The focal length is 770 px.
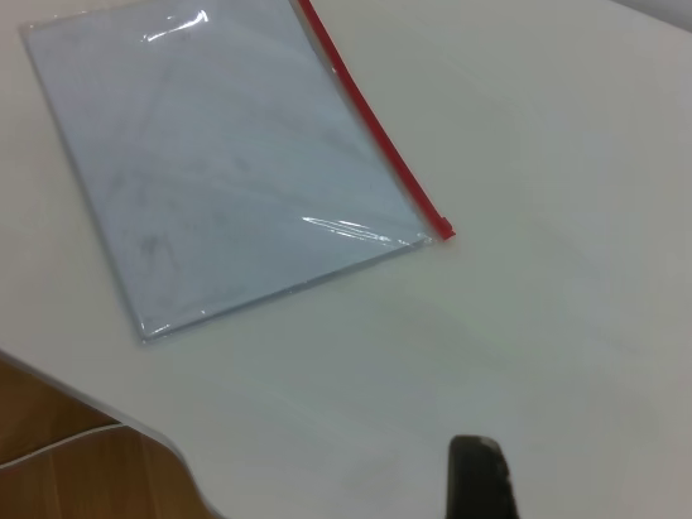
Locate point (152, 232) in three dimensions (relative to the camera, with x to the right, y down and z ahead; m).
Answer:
(-0.137, -0.019, 0.545)

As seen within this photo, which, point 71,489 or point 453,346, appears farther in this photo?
point 71,489

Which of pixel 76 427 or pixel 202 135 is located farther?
pixel 76 427

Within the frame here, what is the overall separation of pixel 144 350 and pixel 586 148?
385 mm

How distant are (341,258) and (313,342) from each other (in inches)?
2.79

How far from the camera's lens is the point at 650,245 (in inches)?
23.09

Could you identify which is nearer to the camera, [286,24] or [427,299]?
[427,299]

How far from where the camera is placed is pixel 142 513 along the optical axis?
122.2cm

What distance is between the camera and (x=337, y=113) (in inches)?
24.65

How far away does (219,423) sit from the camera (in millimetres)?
475

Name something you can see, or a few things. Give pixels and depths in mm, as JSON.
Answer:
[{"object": "whole bag", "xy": [229, 159], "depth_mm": 588}]

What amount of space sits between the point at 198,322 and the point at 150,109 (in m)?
0.194

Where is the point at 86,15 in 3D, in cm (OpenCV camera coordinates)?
(-21.7, -20.4, 65.6)

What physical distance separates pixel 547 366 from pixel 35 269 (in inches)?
13.81

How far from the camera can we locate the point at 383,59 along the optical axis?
2.184 ft

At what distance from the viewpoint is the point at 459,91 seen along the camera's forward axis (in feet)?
2.150

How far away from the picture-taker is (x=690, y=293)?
1.856ft

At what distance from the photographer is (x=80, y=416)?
1.305 meters
